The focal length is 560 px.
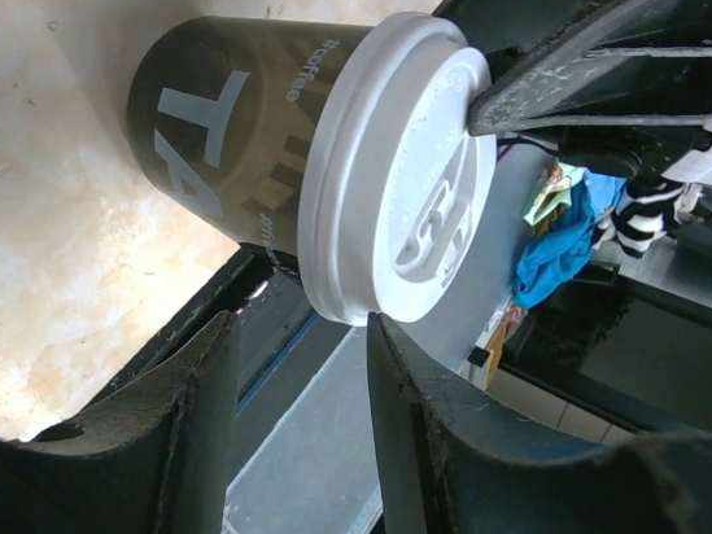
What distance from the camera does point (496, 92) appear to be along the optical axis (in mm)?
157

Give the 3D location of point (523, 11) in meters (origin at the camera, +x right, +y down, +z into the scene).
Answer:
(0.057, -0.088, 0.195)

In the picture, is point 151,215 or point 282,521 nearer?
point 151,215

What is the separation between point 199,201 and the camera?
170mm

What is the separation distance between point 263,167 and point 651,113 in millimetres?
122

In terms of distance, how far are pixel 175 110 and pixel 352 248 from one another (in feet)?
0.244

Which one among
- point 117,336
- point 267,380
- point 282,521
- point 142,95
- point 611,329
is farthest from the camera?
point 611,329

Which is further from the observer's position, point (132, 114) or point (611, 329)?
point (611, 329)

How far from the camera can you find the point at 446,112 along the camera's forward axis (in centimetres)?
14.8

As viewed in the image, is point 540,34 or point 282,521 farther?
point 282,521

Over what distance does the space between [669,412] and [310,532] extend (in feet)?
14.627

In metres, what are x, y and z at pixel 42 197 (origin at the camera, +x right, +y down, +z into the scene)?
(-0.100, -0.022, 0.168)

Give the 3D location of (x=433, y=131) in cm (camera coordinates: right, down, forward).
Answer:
(1.9, -3.5, 14.5)

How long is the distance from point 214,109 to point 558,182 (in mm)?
695

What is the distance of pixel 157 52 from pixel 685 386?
490.9cm

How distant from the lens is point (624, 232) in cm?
92.1

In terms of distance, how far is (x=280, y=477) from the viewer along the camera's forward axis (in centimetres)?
41.6

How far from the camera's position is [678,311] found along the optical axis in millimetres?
4579

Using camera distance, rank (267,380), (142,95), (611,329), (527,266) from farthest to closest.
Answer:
(611,329) > (527,266) > (267,380) > (142,95)

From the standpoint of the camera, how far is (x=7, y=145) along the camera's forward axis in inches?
5.99

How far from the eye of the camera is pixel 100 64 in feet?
0.550

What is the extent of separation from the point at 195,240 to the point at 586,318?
4.953 metres

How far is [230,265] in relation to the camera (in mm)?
272
